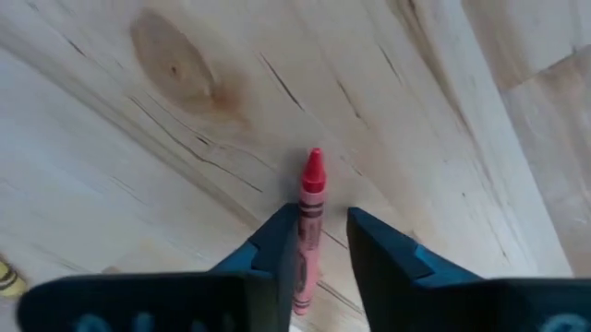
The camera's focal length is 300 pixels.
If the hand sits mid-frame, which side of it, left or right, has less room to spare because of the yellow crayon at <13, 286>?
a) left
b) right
a) left

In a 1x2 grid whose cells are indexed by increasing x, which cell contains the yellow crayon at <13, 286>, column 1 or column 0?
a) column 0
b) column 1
a) column 0

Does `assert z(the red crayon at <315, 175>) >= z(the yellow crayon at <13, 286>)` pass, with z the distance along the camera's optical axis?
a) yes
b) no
b) no

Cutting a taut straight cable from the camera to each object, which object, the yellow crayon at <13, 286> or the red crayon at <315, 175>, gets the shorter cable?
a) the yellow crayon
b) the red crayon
b) the red crayon

